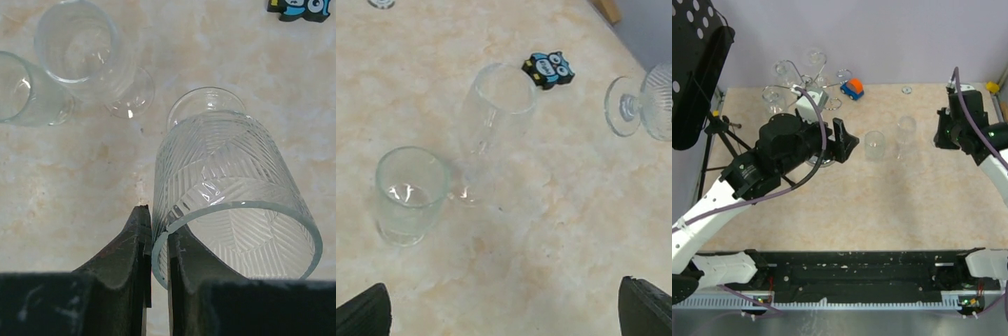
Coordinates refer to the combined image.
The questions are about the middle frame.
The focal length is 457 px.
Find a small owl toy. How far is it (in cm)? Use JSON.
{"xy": [548, 71], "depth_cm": 66.6}
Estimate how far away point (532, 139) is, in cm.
63.1
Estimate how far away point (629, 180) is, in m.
0.653
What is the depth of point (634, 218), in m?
0.628
